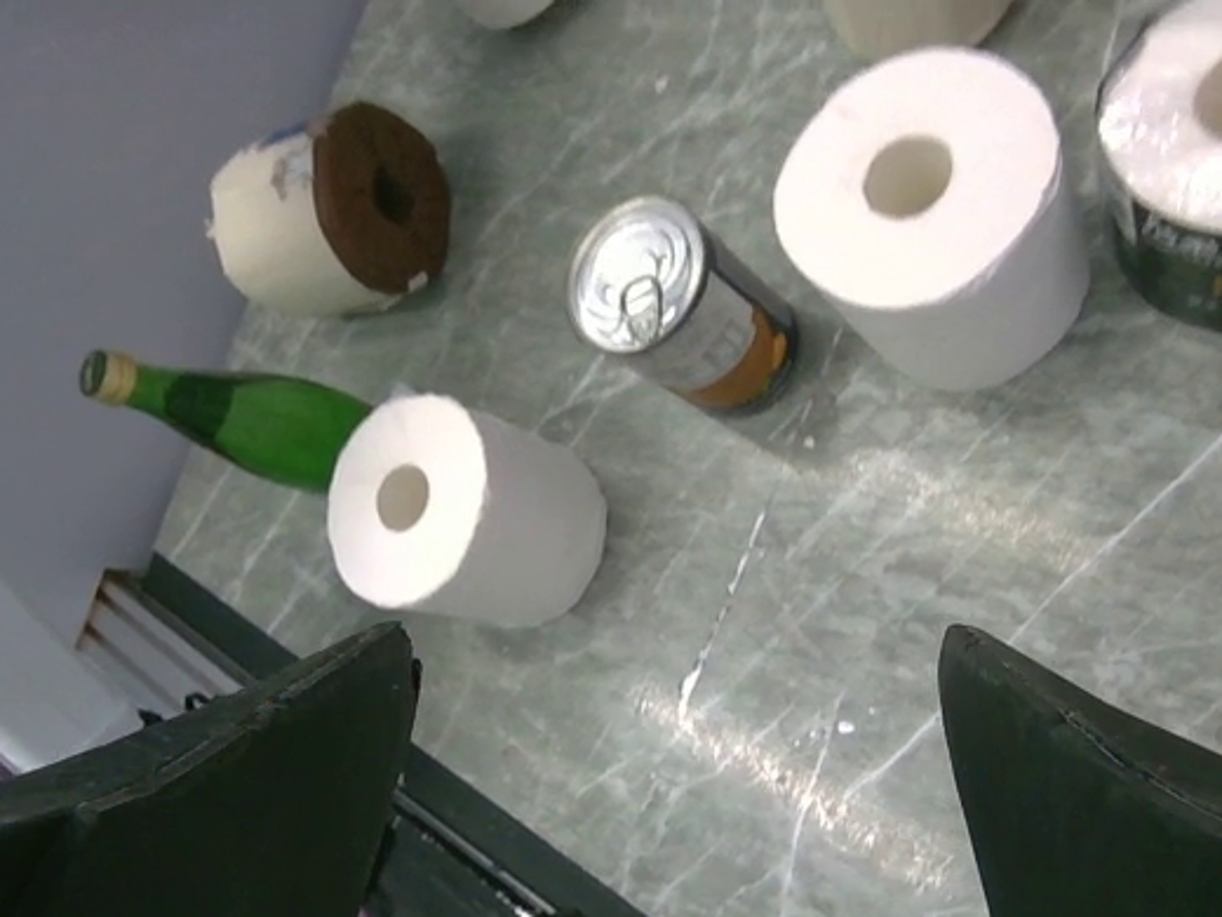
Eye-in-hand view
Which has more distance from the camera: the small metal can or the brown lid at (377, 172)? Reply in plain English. The brown lid, I'd say.
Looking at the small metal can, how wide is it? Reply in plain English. 6.6 centimeters, roughly.
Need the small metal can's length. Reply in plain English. 11.9 centimeters, roughly.
